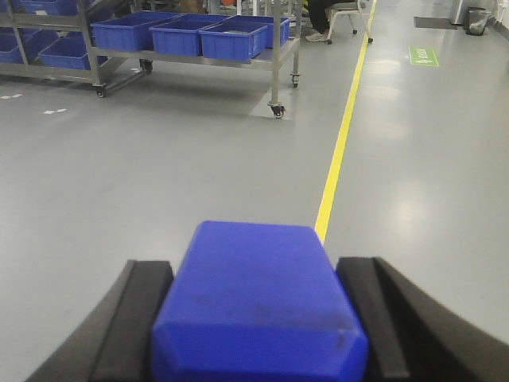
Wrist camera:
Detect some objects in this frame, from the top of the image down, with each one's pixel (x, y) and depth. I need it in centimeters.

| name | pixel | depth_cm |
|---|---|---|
| blue plastic bin | [131, 32] | 261.5 |
| blue plastic bin | [179, 37] | 254.1 |
| blue plastic bin | [242, 41] | 244.5 |
| blue plastic bin | [67, 52] | 318.0 |
| metal rolling rack | [272, 60] | 254.8 |
| metal rolling rack | [96, 76] | 291.2 |

